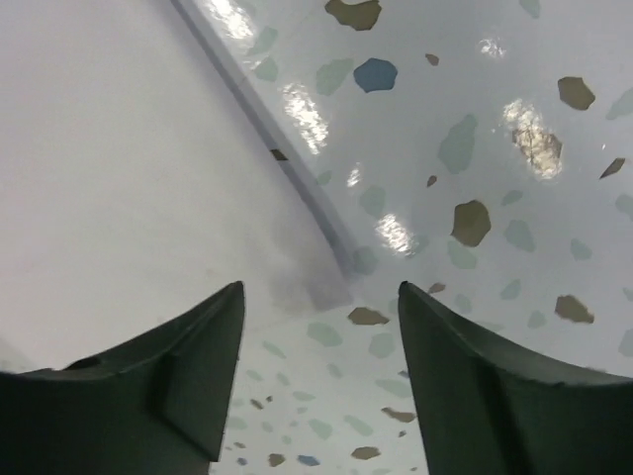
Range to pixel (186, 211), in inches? 7.6 in.
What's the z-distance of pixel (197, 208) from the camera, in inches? 7.5 in.
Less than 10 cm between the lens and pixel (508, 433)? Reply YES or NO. YES.
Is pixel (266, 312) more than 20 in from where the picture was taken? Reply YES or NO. NO.
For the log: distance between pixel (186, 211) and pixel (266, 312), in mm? 68 mm.
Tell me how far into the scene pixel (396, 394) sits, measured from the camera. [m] 0.220 m.
